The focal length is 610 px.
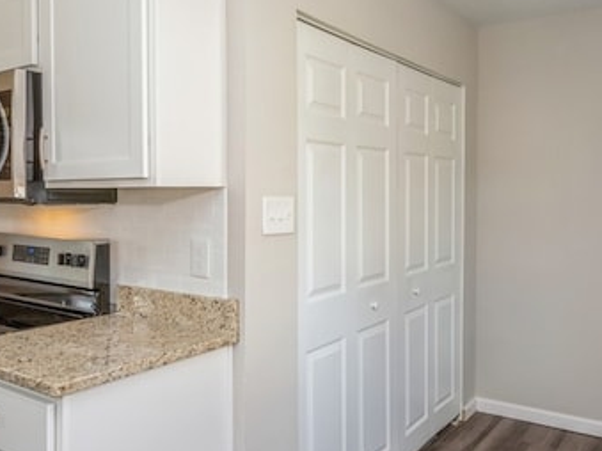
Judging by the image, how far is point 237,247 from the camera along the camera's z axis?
1853 millimetres

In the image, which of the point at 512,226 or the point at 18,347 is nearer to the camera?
the point at 18,347

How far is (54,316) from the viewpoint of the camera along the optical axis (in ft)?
7.00

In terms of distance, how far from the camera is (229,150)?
186cm

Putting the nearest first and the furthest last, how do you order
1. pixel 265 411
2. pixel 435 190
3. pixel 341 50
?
pixel 265 411 → pixel 341 50 → pixel 435 190

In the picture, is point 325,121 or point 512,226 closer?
point 325,121

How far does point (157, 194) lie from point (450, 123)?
6.30 feet

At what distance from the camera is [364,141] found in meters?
2.56

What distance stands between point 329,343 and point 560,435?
1799 mm

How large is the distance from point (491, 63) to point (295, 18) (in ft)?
6.58

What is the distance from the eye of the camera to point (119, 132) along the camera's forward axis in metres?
1.70

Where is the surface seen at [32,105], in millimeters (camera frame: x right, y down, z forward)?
(-866, -387, 1886)

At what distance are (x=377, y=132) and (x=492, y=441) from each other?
182 cm

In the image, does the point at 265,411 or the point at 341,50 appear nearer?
the point at 265,411

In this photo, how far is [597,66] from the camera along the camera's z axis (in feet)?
10.9

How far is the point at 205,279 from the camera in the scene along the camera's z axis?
193 cm

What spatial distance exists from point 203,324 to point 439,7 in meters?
2.17

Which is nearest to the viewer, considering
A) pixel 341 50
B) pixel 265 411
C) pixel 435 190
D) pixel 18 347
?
pixel 18 347

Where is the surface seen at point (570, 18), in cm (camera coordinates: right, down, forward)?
(148, -114, 338)

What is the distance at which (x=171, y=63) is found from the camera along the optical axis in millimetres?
1678

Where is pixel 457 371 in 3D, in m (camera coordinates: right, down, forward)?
(0.87, 0.82, 3.53)

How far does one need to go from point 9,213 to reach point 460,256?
7.91 feet

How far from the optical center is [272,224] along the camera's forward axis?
196 cm
